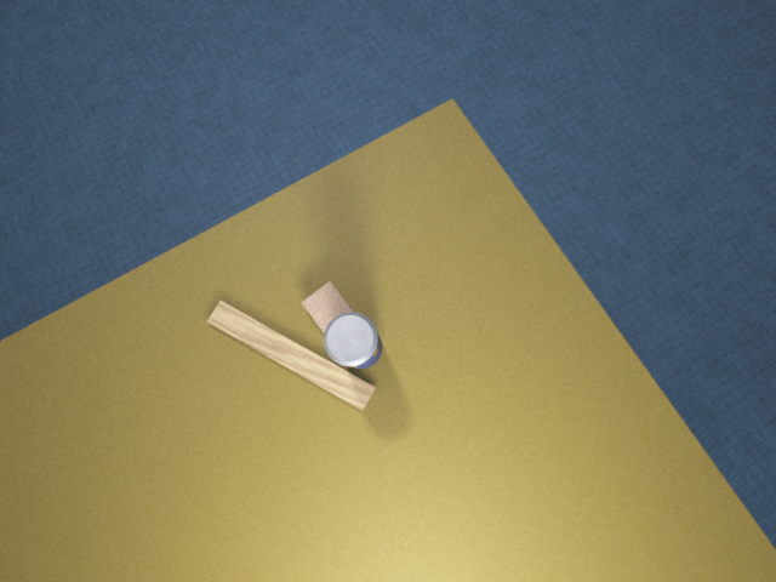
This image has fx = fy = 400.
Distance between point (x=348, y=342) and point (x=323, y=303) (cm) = 13.1
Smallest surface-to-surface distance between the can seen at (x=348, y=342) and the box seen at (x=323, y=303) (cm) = 0.5
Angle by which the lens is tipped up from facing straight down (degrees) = 12
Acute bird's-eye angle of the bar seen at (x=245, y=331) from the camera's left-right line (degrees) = 28
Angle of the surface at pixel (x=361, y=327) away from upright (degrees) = 89
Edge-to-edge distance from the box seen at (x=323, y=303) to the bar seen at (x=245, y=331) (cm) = 2.4
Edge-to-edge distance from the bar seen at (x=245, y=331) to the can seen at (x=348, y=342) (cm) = 0.8
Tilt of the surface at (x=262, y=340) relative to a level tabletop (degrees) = 0
